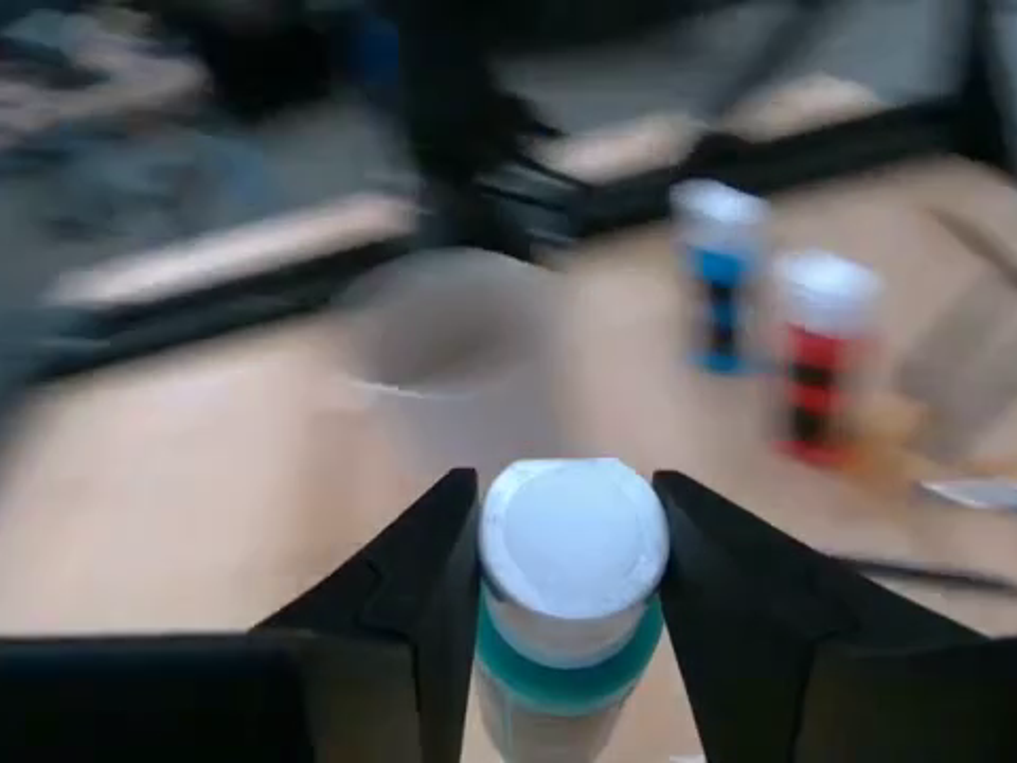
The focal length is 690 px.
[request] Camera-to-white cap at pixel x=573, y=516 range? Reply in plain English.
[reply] Roughly 9.3 centimetres from the viewpoint.
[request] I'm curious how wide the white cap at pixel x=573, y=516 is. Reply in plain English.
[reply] 2.4 centimetres, roughly.
